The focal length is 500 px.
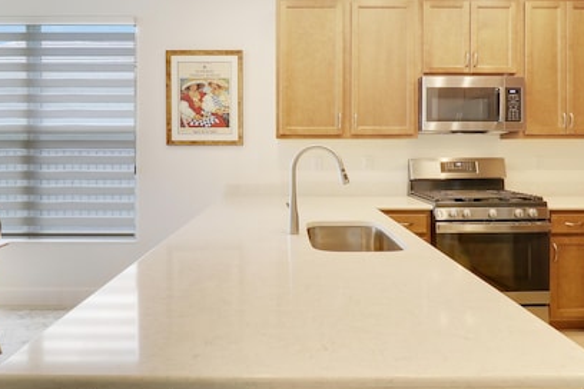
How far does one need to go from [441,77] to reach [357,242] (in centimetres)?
151

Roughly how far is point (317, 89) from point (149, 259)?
2161mm

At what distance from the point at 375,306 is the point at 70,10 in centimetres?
363

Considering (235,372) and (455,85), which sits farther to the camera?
(455,85)

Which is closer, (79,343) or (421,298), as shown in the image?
(79,343)

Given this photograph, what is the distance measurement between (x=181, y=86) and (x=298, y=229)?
6.92ft

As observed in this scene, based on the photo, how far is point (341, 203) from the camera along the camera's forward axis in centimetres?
329

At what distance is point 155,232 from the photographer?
3.86 m

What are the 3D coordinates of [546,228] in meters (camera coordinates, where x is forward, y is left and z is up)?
(3.17, -1.59, -0.21)

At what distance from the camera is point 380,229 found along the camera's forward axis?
2.34 meters

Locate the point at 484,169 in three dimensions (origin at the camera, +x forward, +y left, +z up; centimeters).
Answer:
(376, -145, 19)

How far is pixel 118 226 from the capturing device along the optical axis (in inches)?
153

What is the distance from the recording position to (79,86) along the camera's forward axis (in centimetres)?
379

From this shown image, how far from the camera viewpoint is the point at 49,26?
148 inches

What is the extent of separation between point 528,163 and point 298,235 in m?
2.57

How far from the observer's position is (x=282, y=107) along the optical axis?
341 centimetres

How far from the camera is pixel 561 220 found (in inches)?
129

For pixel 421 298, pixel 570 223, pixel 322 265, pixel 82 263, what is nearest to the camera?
pixel 421 298

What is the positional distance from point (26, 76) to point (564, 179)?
423cm

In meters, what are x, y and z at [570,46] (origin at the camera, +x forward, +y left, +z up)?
(3.46, -1.94, 1.04)

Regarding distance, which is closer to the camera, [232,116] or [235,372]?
[235,372]

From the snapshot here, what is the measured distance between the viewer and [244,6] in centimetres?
371

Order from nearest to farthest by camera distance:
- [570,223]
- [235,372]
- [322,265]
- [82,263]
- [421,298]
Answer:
[235,372], [421,298], [322,265], [570,223], [82,263]
